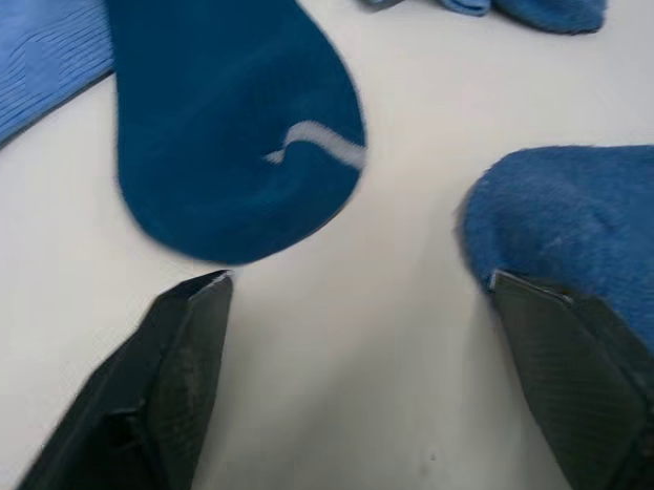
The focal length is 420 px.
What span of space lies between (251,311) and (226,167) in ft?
0.136

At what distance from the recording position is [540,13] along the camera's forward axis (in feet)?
0.582

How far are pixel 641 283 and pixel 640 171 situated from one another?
0.148 feet

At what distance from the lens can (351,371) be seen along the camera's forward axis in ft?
0.301

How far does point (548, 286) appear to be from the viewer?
8.1 centimetres

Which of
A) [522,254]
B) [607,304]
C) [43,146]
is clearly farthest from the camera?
[43,146]

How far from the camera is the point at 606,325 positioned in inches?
2.58

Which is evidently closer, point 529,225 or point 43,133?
point 529,225

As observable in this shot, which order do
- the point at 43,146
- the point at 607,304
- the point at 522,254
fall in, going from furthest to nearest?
the point at 43,146 > the point at 522,254 > the point at 607,304

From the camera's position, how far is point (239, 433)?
0.083 meters

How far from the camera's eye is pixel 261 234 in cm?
10.5

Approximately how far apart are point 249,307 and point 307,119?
5.9cm

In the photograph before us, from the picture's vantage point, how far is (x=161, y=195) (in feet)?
0.362

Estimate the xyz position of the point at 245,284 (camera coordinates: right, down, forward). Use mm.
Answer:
(-20, 10, 102)

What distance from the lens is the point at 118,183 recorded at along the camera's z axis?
0.116 m

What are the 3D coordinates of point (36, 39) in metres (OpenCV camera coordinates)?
(-0.104, -0.073, 0.147)

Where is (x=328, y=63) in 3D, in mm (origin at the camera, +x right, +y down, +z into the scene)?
(0, -63, 144)

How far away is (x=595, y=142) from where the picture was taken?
137 millimetres

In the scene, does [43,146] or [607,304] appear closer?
[607,304]

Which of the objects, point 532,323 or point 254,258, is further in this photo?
point 254,258

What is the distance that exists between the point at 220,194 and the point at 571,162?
0.098m

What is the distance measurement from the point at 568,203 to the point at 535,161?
0.068 feet
